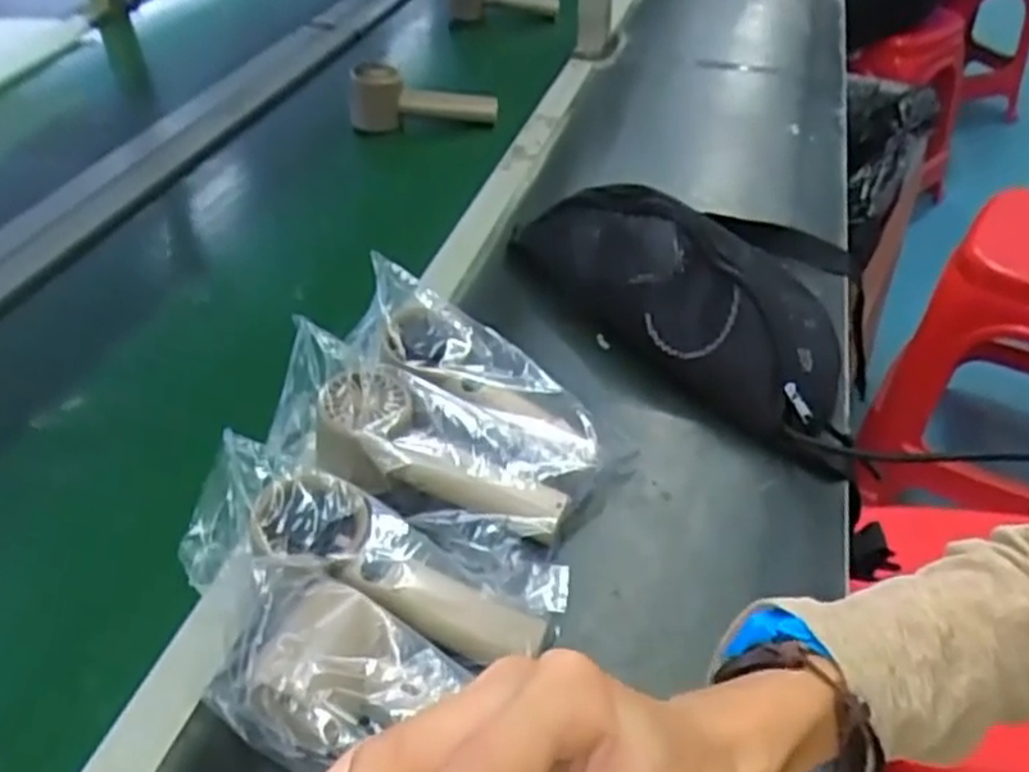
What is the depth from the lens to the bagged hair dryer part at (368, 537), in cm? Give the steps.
Edges: (196, 508), (557, 630)
Physical size across the view ~ 20.0 cm
Size in the image = sqrt((557 - 196)**2 + (630 - 508)**2) = 381 px
Focal length ~ 850 px
Distance from the camera = focal length * physical size / size in the image = 850 * 20.0 / 381 = 44.6 cm
